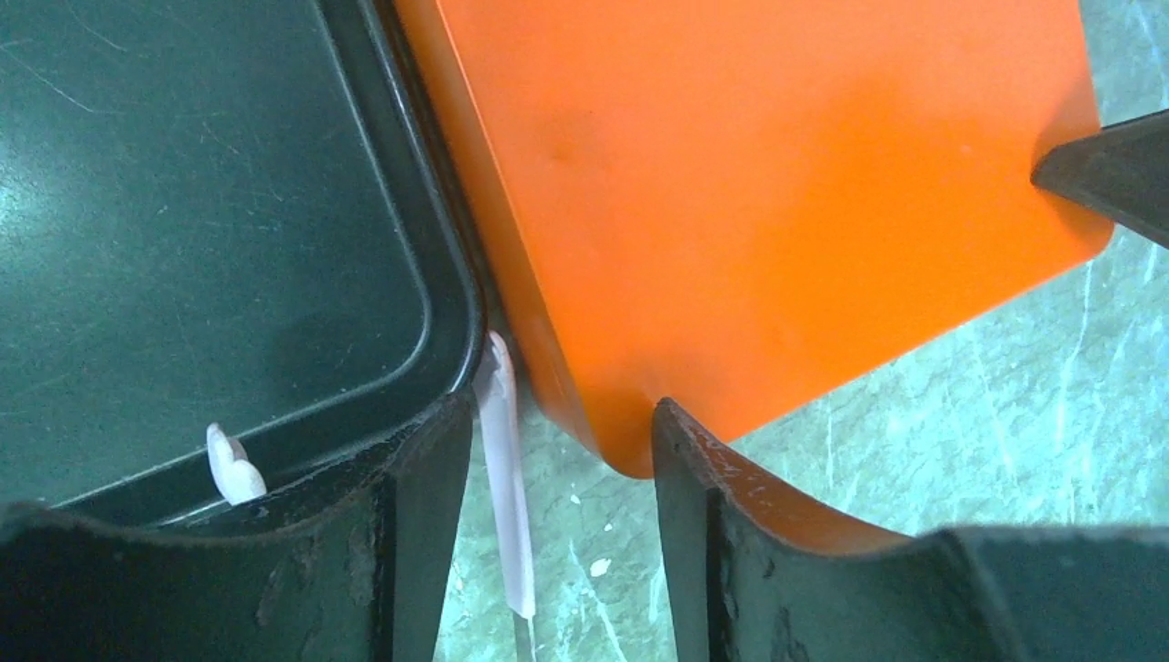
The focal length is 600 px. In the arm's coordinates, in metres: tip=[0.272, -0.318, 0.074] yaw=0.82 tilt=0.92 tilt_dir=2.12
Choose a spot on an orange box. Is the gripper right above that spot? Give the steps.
Orange box: pixel (745, 164)
Where the gripper would land: (558, 404)
Gap right in the picture ≈ 0.047 m
Gap up in the picture ≈ 0.062 m
Picture right, in the arm's axes = (cos(yaw), sin(yaw)) = (cos(0.82), sin(0.82)) = (0.682, 0.731)
Picture up, in the arm's axes = (-sin(yaw), cos(yaw)) = (-0.731, 0.682)
Move = gap right × picture right + gap up × picture up = 0.047 × (0.682, 0.731) + 0.062 × (-0.731, 0.682) = (-0.013, 0.077) m
New position = tip + move = (0.272, -0.318) + (-0.013, 0.077) = (0.259, -0.241) m
Distance to move = √((-0.013)² + 0.077²) = 0.078 m
Lined up (within 0.02 m)? 0.078 ≥ 0.02, so no
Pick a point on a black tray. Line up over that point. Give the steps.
Black tray: pixel (237, 283)
Where the gripper would land: (558, 404)
Gap right in the picture ≈ -0.083 m
Gap up in the picture ≈ 0.032 m
Picture right, in the arm's axes = (cos(yaw), sin(yaw)) = (cos(0.82), sin(0.82)) = (0.682, 0.731)
Picture up, in the arm's axes = (-sin(yaw), cos(yaw)) = (-0.731, 0.682)
Move = gap right × picture right + gap up × picture up = -0.083 × (0.682, 0.731) + 0.032 × (-0.731, 0.682) = (-0.080, -0.039) m
New position = tip + move = (0.272, -0.318) + (-0.080, -0.039) = (0.192, -0.357) m
Distance to move = √((-0.080)² + (-0.039)²) = 0.089 m
Lined up to begin with (within 0.02 m)? 0.089 ≥ 0.02, so no
